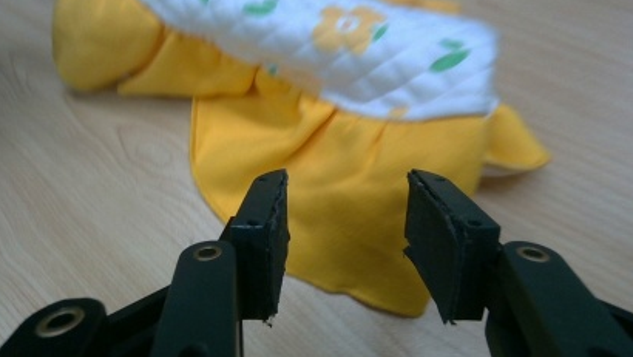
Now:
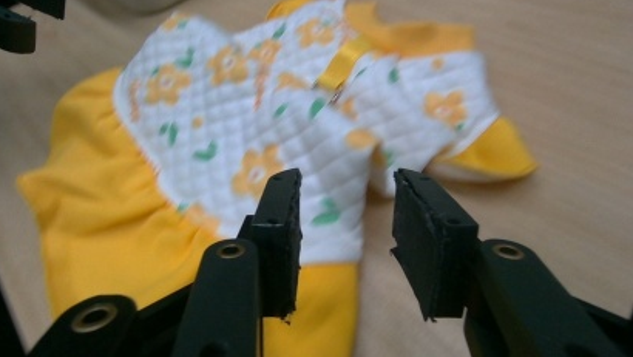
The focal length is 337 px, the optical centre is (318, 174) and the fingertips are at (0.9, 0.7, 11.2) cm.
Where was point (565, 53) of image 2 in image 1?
[538, 35]
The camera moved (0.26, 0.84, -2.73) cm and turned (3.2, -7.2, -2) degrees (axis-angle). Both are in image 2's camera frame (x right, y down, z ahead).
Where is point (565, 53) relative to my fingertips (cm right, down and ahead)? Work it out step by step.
In image 1: (538, 35)
Lens distortion: small
With the camera's turn undone = (538, 35) rotated by (-3.2, 7.2, 2) degrees = (603, 53)
Shift in x = 603 - 565 = 38 px
Pixels from centre = 603 - 318 = 285 px
Depth = (focal length × move right - pixels from centre × move ahead) / shift = (337 × 0.26 - 285 × (-2.73)) / 38 = (87.62 - (-778.05)) / 38 = 865.67 / 38 = 22.8 cm
Right of the camera ≈ 16.9 cm
Down from the camera ≈ -8.3 cm
From the fingertips = (right, down, depth) - fingertips = (16.9, -8.3, 22.8) - (0.9, 0.7, 11.2) = (16.0, -9.0, 11.6) cm
Between the fingers? no
